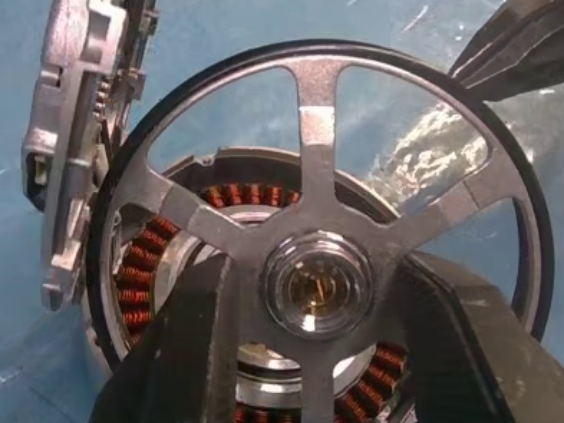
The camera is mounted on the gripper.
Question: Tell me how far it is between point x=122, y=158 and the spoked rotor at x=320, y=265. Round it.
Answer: About 4 centimeters apart.

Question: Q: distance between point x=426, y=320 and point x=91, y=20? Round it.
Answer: 7 centimeters or so.

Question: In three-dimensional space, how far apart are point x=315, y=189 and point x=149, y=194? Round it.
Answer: The distance is about 3 centimeters.

